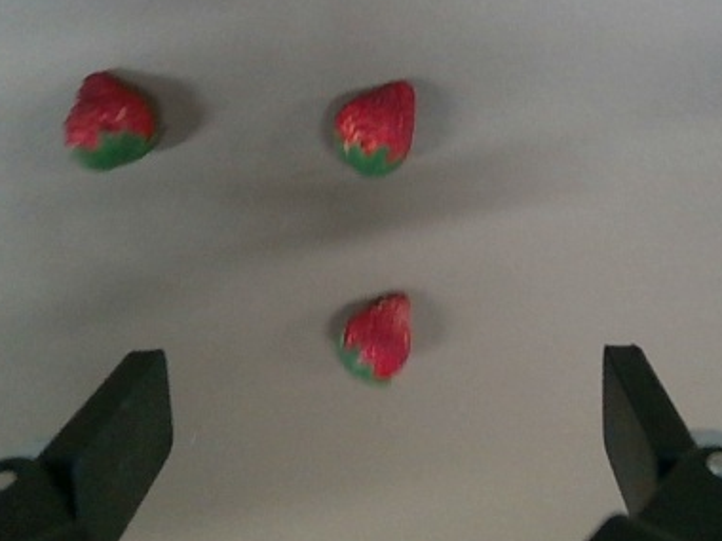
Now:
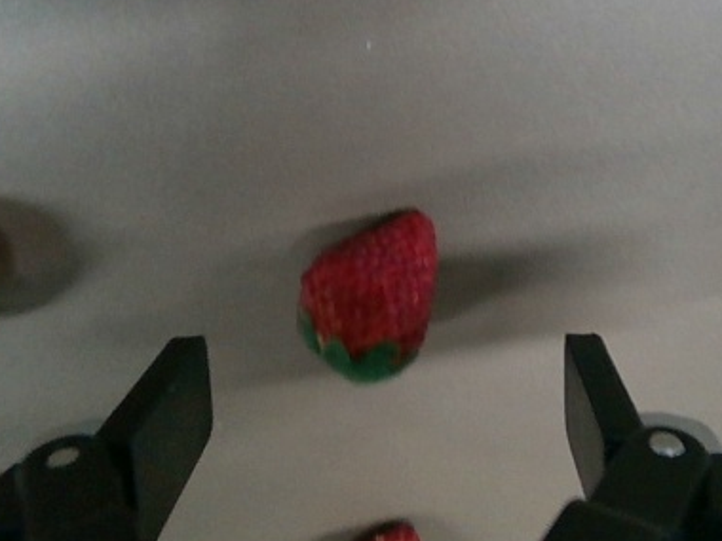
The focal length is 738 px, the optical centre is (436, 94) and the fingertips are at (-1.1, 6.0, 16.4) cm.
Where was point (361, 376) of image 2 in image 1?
[369, 173]
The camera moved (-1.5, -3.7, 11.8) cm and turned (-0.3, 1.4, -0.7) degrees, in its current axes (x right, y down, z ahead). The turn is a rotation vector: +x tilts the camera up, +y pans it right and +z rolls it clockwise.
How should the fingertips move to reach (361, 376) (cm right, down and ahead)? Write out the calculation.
Same point in image 1: (369, 173)
Lens distortion: small
With the camera's turn undone = (369, 173) rotated by (0.3, -1.4, 0.7) degrees = (350, 168)
Parallax in y = 168 - 376 = -208 px
Pixels from centre = 168 - 94 = 74 px
Depth = (focal length × move down - pixels from centre × move ahead) / parallax = (738 × (-3.7) - 74 × 11.8) / (-208) = (-2730.6 - 873.2) / (-208) = -3603.8 / (-208) = 17.3 cm
Right of the camera = (x - centre x) × depth / focal length = (361 - 436) × 17.3 / 738 = -1.8 cm
Down from the camera = (y - centre y) × depth / focal length = (376 - 94) × 17.3 / 738 = 6.6 cm
Offset = (right, down, depth) - fingertips = (-1.8, 6.6, 17.3) - (-1.1, 6.0, 16.4) = (-0.7, 0.6, 0.9) cm
Would the fingertips close on that exact spot? maybe
